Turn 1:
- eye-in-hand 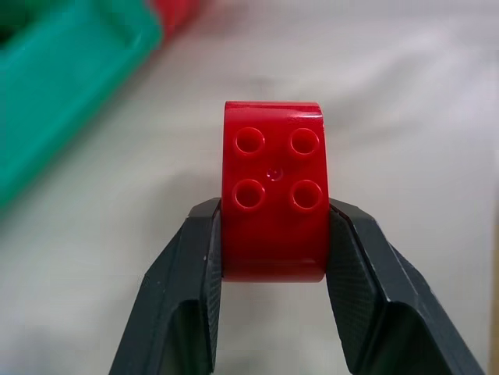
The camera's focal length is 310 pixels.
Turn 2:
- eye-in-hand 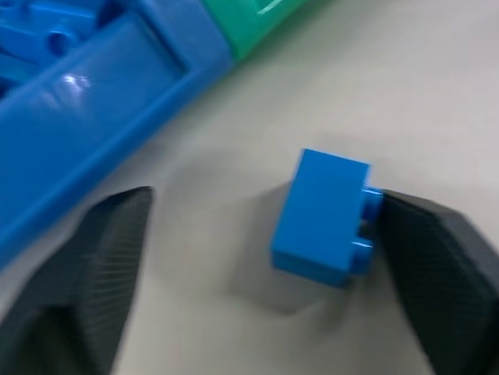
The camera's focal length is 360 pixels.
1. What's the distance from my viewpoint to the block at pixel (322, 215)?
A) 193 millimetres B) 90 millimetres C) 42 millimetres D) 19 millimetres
B
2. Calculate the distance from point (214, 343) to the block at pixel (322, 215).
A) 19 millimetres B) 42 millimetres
B
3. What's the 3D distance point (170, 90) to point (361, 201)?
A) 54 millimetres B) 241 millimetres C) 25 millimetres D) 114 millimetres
A
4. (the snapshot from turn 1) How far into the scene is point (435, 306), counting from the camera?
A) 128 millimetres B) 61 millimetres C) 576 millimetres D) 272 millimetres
B
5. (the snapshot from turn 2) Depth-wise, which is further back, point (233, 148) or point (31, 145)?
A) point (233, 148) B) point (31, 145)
A
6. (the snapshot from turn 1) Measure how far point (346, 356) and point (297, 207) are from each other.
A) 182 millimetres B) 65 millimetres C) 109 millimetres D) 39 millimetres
D
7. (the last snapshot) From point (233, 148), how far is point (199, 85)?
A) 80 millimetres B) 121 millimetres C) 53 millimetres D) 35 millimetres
D
